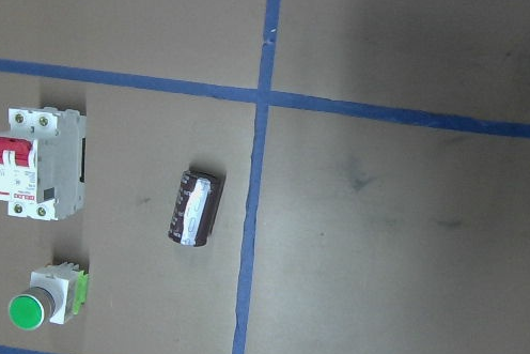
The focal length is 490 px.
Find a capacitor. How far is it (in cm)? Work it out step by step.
Pixel: (199, 195)
Edge pixels: (186, 245), (204, 173)
Apparent size = √((204 − 186)² + (245 − 173)²) = 74 px
Physical size ≈ 5.4 cm
Depth = focal length × physical size / apparent size = 490 × 5.4 / 74 = 35.8 cm
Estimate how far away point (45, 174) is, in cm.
33.5
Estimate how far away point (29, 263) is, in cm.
40.8
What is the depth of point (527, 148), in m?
0.362
